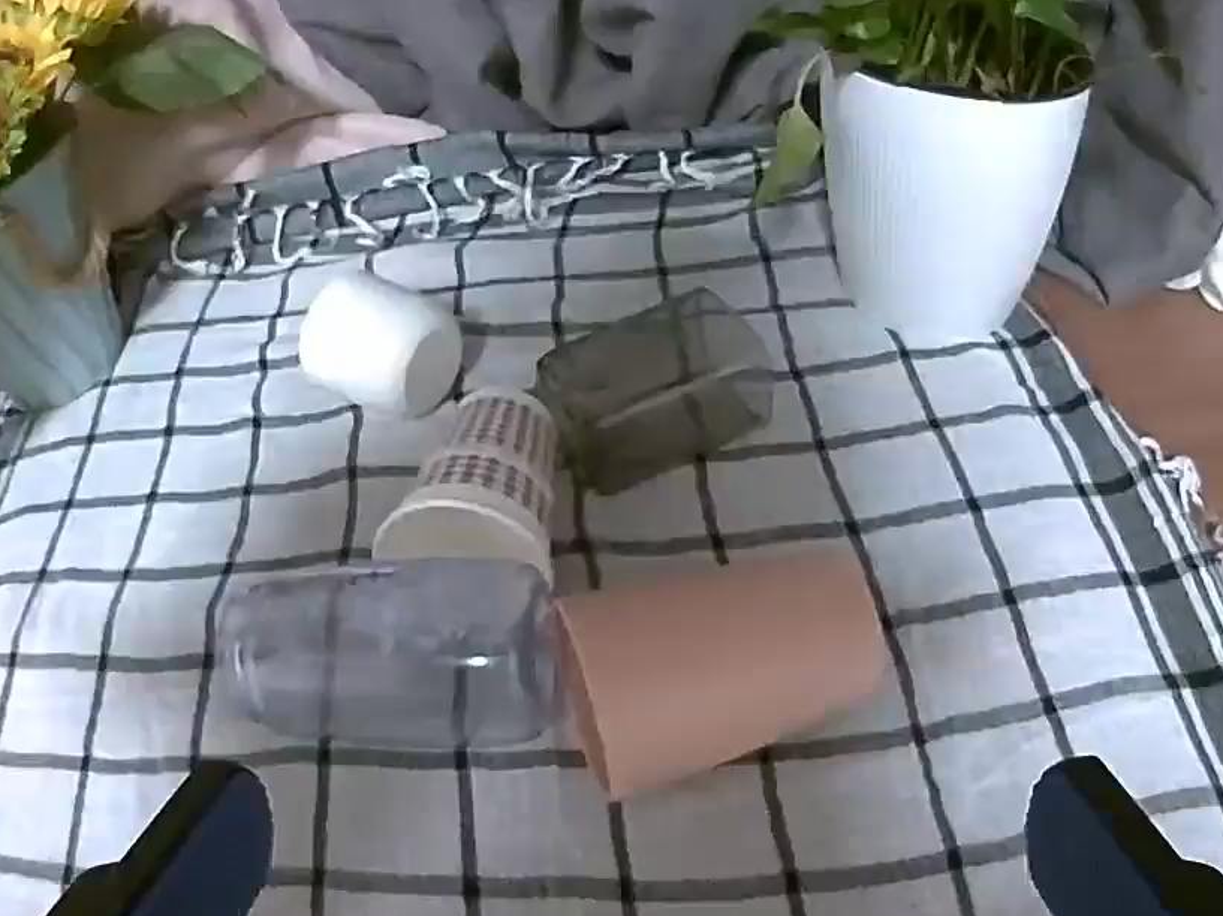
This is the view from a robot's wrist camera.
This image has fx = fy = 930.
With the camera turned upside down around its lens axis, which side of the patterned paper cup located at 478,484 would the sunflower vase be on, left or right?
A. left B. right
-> B
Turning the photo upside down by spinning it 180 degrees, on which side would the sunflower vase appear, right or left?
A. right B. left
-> A
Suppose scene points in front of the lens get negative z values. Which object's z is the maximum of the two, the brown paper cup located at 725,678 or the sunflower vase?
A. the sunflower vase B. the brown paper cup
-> B
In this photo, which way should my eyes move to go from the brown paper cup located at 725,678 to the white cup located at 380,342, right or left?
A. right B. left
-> B
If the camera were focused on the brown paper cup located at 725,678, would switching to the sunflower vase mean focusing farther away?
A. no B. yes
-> B
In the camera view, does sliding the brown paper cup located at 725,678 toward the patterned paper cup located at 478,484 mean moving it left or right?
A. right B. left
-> B
